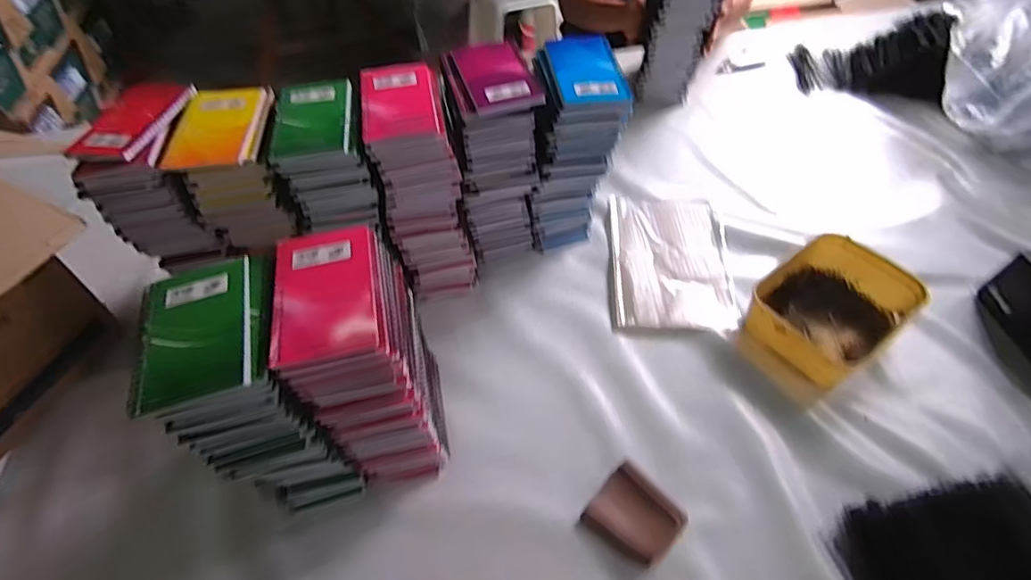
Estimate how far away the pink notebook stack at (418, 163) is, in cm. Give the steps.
Opposite edges: (390, 65), (442, 290)
Real size ≈ 32.0 cm
Apparent size = √((442 − 390)² + (290 − 65)²) = 231 px
Focal length ≈ 510 px
Distance from the camera = focal length × real size / apparent size = 510 × 32.0 / 231 = 70.6 cm
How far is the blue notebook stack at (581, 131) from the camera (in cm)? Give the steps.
Opposite edges: (584, 35), (577, 242)
Real size ≈ 30.2 cm
Apparent size = √((584 − 577)² + (242 − 35)²) = 207 px
Distance from the camera = focal length × real size / apparent size = 510 × 30.2 / 207 = 74.4 cm
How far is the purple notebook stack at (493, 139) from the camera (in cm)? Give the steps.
Opposite edges: (486, 44), (519, 254)
Real size ≈ 30.3 cm
Apparent size = √((519 − 486)² + (254 − 44)²) = 213 px
Distance from the camera = focal length × real size / apparent size = 510 × 30.3 / 213 = 72.5 cm
